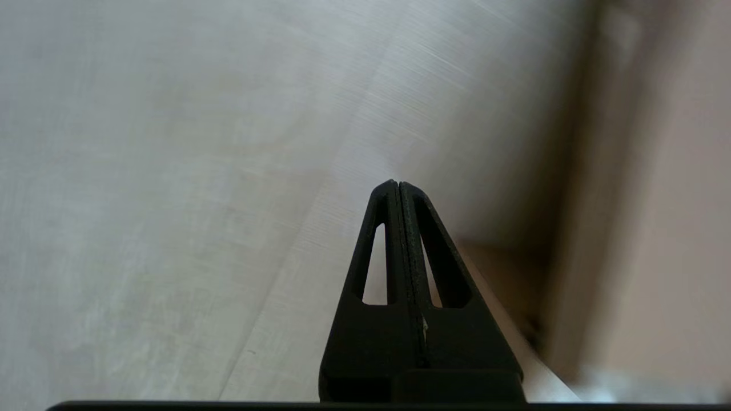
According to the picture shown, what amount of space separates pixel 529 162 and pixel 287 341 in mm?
245

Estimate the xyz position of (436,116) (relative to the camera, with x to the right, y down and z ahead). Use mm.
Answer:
(45, -61, 240)

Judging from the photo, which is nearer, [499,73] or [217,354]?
[499,73]

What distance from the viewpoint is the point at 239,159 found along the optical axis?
24.3 cm

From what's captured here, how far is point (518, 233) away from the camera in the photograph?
0.286 metres

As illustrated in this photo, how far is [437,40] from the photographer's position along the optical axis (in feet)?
0.738

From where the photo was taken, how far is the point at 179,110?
22.3 centimetres

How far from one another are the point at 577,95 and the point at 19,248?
0.398 metres

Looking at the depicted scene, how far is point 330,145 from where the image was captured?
0.804 feet

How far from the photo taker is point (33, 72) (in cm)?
20.3

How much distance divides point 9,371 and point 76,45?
273 millimetres

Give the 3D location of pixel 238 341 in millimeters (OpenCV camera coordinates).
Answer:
(-110, 113, 314)

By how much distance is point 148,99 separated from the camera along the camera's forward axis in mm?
217

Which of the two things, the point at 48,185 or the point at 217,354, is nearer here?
the point at 48,185

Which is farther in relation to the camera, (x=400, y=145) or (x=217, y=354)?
(x=217, y=354)

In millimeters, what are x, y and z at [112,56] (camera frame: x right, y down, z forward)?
(-143, -87, 205)

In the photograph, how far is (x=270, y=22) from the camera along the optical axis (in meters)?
0.209

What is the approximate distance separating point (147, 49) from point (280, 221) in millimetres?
132

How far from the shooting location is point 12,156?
8.73 inches

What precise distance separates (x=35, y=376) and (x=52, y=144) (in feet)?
0.690

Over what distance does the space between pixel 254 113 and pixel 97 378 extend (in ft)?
0.893
